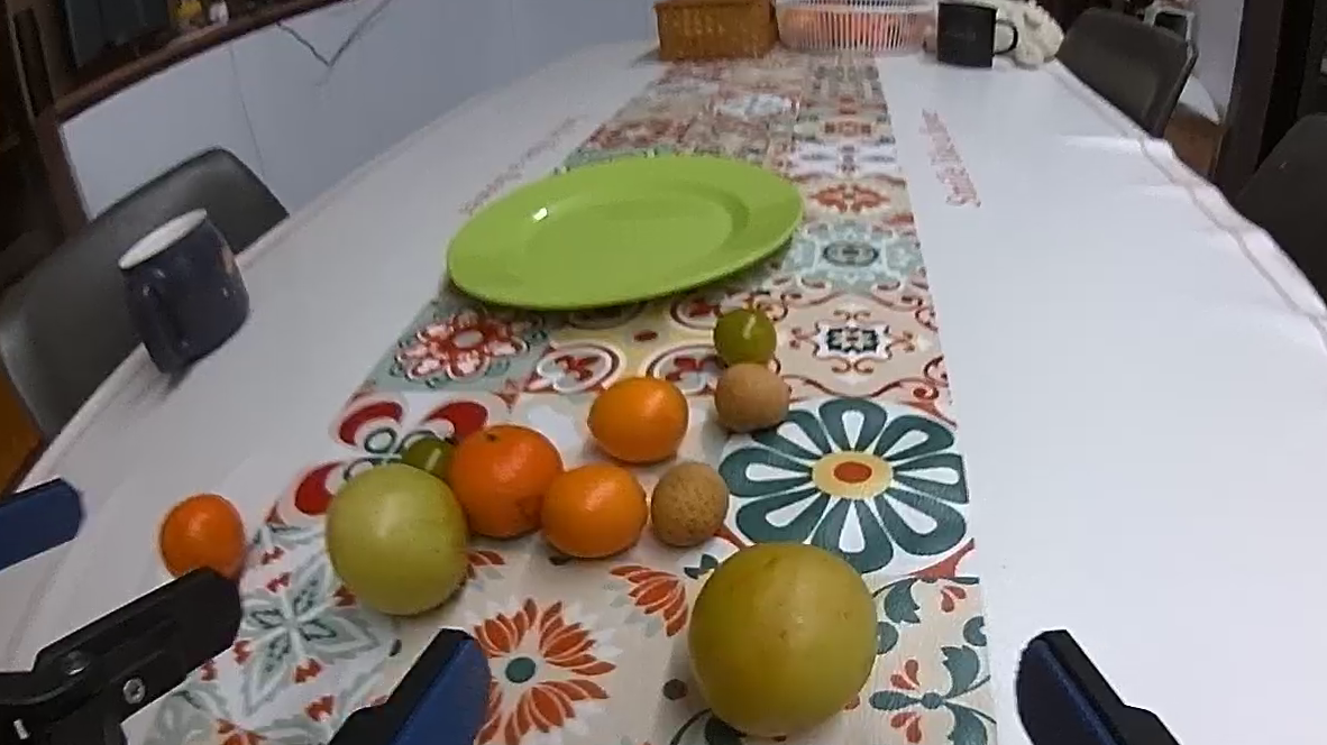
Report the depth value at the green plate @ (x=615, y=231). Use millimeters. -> 424
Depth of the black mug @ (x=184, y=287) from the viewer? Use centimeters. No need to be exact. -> 33
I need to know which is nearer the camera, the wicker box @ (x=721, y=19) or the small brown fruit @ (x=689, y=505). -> small brown fruit
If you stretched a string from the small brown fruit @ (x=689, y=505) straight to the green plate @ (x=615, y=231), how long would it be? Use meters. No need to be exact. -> 0.26
